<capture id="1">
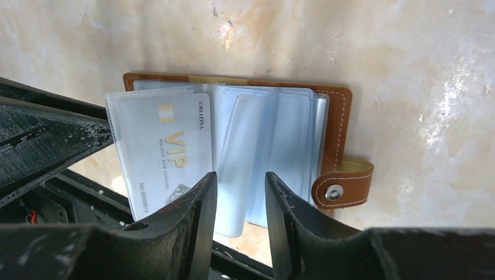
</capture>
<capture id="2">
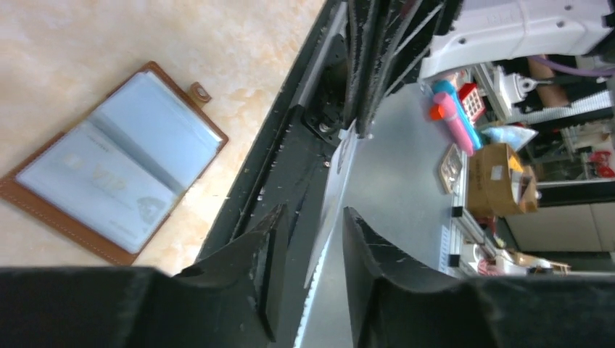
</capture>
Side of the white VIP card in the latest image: left.
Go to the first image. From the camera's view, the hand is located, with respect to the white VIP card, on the right.
